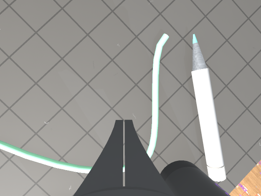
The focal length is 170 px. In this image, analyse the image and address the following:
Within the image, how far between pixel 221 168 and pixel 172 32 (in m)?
0.131

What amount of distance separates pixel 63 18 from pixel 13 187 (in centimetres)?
15.3

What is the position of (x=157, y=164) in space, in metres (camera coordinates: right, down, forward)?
(0.025, 0.062, 0.160)

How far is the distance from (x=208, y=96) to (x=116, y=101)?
0.081 metres

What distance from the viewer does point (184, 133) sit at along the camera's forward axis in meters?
0.162

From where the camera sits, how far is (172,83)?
161 mm

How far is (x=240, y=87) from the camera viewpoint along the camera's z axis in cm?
16.7

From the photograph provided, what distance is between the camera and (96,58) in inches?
6.07

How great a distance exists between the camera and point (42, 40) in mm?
150

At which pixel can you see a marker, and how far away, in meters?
(207, 115), 0.149 meters

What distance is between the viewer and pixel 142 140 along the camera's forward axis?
15.9 cm

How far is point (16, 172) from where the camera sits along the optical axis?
14.9 centimetres

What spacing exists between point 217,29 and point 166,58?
5.7 cm

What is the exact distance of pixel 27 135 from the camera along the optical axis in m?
0.150

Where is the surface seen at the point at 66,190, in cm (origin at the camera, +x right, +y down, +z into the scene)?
(-5.8, 8.2, 15.3)
